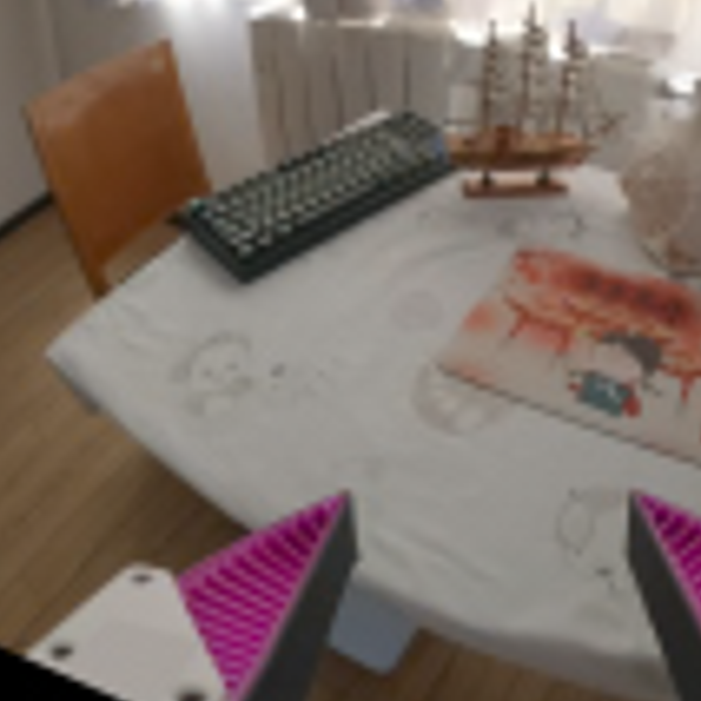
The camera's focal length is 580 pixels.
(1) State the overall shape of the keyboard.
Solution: The keyboard is a long rectangle.
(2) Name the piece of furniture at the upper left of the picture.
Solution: It is an orange-brown wooden chair.
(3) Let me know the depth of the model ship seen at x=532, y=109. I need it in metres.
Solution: The depth of the model ship seen at x=532, y=109 is 0.580 metres.
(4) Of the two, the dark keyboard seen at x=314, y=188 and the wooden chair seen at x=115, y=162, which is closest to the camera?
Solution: Weighing the dark keyboard seen at x=314, y=188 against the wooden chair seen at x=115, y=162 for camera distance, the nearer is the dark keyboard.
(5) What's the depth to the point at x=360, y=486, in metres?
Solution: The z-distance from the camera to the point at x=360, y=486 is 0.415 metres.
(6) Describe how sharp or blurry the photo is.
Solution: The photo is quite blurry and low in detail.
